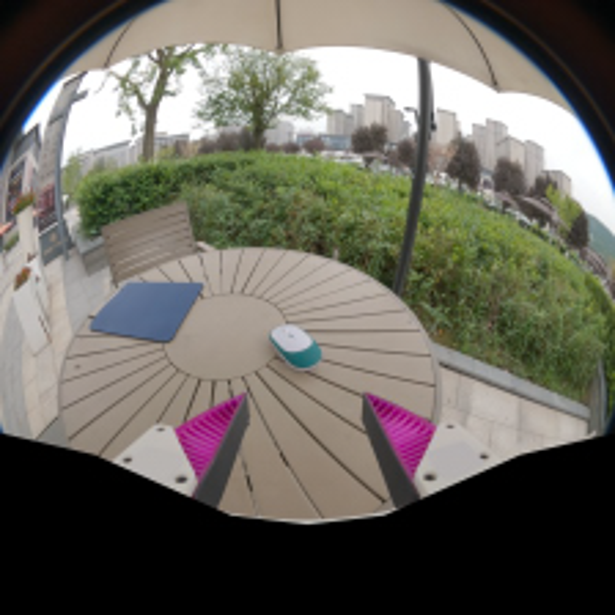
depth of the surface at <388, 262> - 164 centimeters
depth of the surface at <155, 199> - 260 centimeters
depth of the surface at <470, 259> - 140 centimeters
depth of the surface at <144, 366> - 33 centimeters
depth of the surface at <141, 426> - 24 centimeters
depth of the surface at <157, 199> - 264 centimeters
